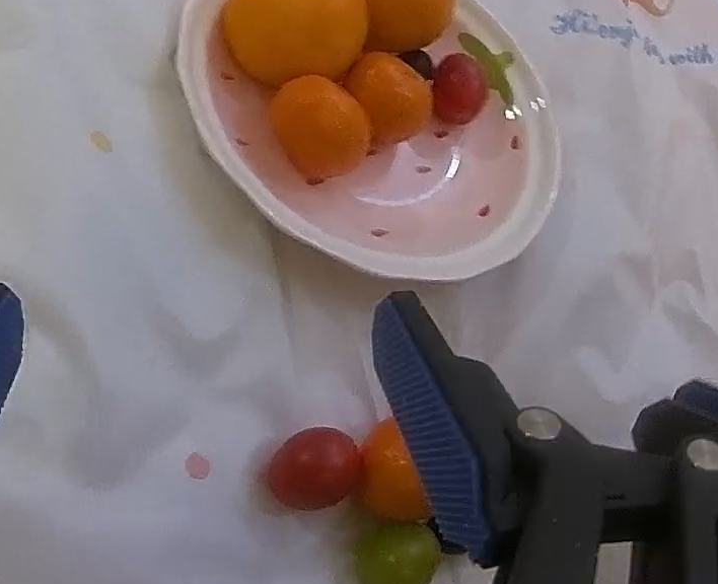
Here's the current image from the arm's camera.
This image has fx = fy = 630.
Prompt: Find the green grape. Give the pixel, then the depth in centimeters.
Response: (393, 561), 21.7 centimetres

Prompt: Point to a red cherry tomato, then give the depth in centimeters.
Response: (312, 464), 21.5 centimetres

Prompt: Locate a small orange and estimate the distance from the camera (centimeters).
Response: (385, 464), 22.1 centimetres

